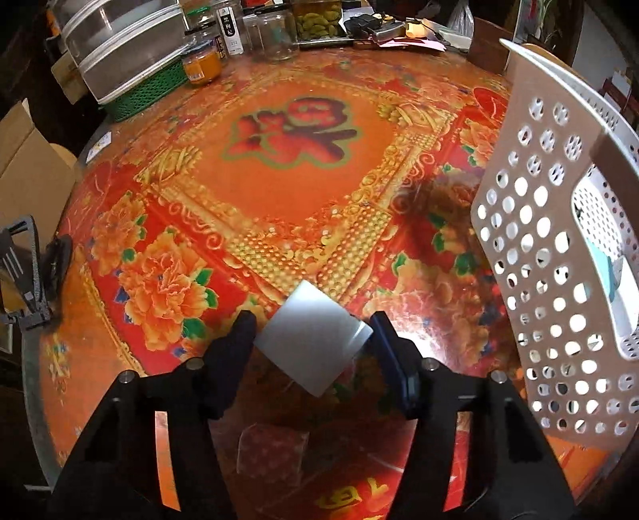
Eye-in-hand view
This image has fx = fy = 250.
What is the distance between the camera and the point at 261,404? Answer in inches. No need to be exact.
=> approx. 5 inches
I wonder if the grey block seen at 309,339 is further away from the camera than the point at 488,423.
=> yep
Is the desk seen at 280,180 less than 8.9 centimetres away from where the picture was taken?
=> nope
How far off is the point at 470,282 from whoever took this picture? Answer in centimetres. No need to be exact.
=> approx. 14 centimetres
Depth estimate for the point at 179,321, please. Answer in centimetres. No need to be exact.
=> approx. 15 centimetres
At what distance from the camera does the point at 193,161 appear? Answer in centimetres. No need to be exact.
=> approx. 22 centimetres
